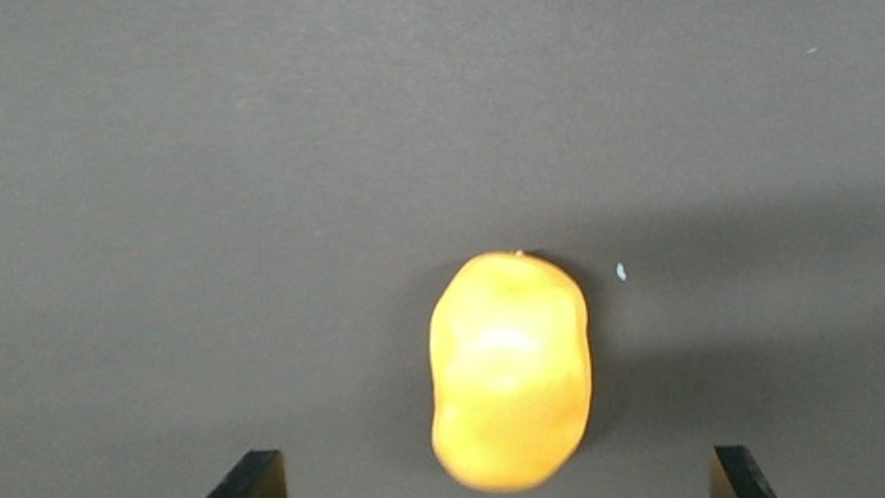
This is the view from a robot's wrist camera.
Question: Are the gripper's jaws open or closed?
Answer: Open

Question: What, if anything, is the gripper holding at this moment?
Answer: Nothing

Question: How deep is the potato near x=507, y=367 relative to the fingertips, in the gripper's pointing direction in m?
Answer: Around 0.098 metres

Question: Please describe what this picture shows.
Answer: A smooth, lumpy yellow-orange object lies on a plain dark grey surface, with the tips of two gripper fingers visible at the bottom edge.

